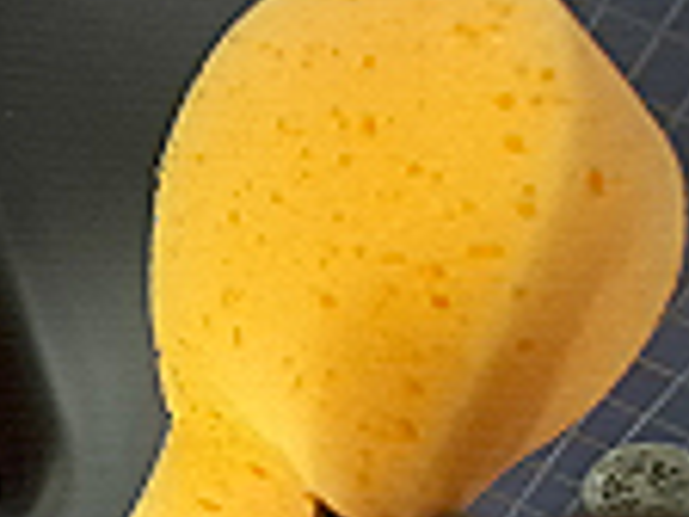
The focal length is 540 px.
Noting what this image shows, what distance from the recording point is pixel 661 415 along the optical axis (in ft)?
1.942

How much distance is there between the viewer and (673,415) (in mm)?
591

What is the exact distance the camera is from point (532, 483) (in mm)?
622

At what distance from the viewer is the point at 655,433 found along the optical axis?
598 millimetres

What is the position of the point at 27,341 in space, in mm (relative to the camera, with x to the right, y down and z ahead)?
(-156, 41, 246)

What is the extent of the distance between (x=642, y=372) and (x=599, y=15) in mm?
343

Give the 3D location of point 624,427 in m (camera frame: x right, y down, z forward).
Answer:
(0.288, 0.177, 0.598)

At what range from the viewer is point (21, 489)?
257mm

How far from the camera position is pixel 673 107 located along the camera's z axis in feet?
1.629

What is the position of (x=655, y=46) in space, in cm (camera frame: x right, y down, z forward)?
(25.5, -17.6, 48.2)

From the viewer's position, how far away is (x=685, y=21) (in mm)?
476

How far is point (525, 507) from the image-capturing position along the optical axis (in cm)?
63.0

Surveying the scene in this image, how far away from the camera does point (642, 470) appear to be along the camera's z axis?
611 millimetres
